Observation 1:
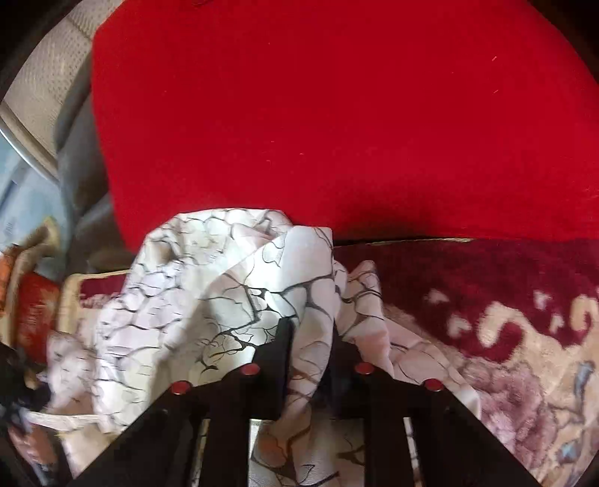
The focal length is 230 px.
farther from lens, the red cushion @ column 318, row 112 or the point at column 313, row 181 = point at column 313, row 181
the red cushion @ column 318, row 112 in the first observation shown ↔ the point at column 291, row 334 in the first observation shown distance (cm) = 16.9
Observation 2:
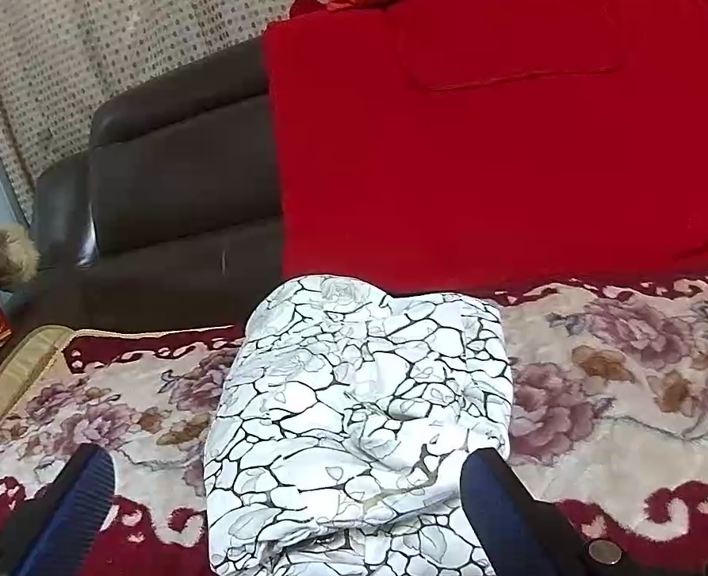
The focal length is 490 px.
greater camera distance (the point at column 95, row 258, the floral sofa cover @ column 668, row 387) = point at column 95, row 258
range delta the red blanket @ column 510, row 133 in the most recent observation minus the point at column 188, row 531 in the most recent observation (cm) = 31.5
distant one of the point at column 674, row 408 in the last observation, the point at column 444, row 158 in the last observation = point at column 444, row 158 in the last observation
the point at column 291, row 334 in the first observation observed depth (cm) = 10.1
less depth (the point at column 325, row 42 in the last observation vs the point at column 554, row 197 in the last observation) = point at column 554, row 197 in the last observation
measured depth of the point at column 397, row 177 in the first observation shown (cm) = 16.6
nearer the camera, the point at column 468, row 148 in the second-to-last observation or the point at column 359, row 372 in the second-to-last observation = point at column 359, row 372 in the second-to-last observation
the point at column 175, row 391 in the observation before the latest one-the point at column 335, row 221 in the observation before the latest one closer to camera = point at column 175, row 391 in the observation before the latest one
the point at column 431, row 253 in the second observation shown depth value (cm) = 76.0
